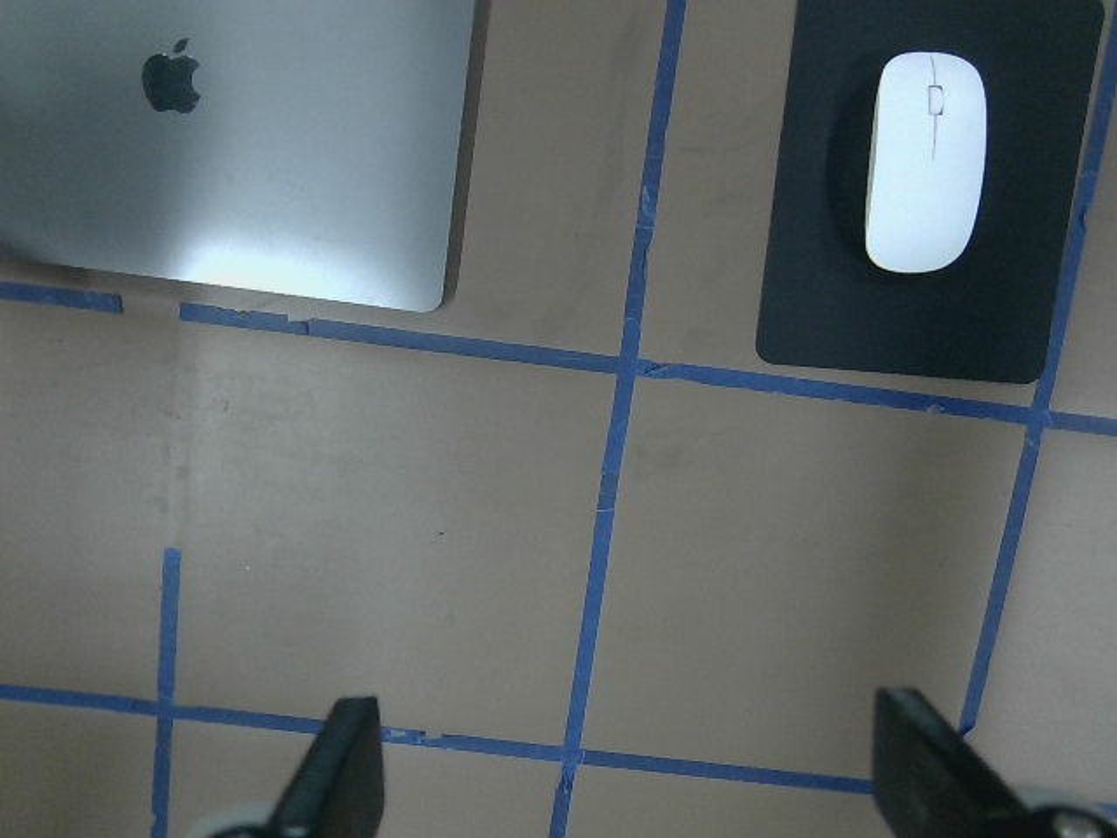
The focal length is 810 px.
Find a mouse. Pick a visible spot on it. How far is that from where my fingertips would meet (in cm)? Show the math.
Where the fingertips would meet: pixel (621, 711), depth ≈ 16.0 cm
Mouse: pixel (929, 121), depth ≈ 41.7 cm
Ahead = object depth - fingertip depth = 41.7 - 16.0 = 25.7 cm
Right of the fingertips ≈ 17.7 cm
Down from the fingertips ≈ -21.1 cm
Straight-line distance = √(ahead² + right² + down²) = √(25.7² + 17.7² + (-21.1)²) = 37.7 cm
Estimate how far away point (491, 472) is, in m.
0.468
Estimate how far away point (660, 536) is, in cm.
47.5
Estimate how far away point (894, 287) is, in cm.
45.3
